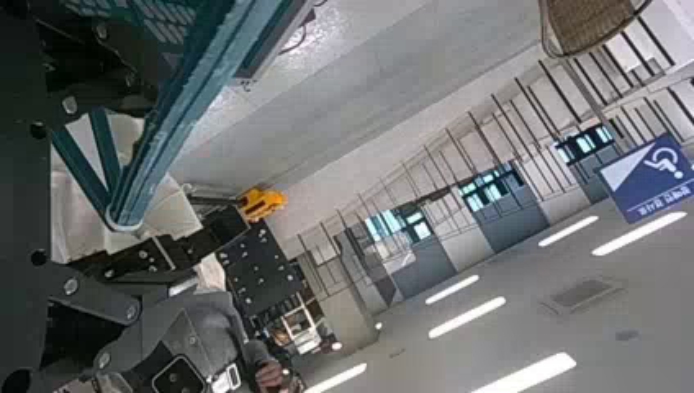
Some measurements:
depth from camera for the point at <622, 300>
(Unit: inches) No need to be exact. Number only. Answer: 138
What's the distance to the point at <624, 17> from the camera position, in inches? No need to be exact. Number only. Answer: 65
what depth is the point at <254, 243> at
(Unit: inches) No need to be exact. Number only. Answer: 153
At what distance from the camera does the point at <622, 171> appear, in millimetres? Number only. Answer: 3197
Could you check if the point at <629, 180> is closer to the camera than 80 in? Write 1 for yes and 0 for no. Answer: 0
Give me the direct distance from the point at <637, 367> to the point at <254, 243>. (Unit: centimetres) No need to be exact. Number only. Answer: 348
